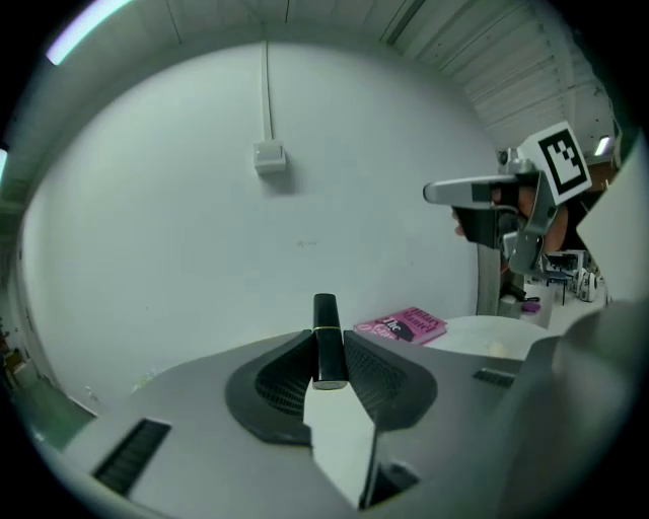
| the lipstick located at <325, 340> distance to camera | 112 mm. |
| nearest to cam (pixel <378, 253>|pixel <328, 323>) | Pixel <328, 323>. |
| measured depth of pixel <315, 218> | 435 mm. |
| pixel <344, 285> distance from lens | 464 mm. |
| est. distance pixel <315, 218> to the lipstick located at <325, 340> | 372 mm. |
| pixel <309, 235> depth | 434 mm. |
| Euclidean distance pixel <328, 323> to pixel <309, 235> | 339 mm. |
